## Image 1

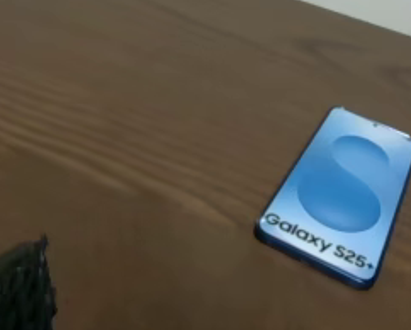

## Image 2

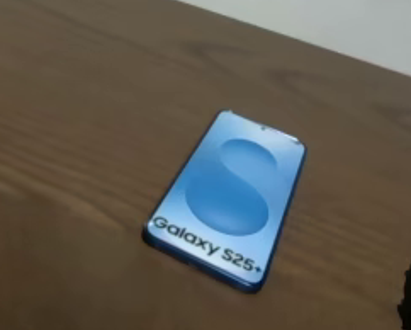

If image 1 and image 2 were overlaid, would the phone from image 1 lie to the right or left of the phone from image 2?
Right
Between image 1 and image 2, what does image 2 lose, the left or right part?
Left
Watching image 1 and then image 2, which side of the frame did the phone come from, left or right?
Right
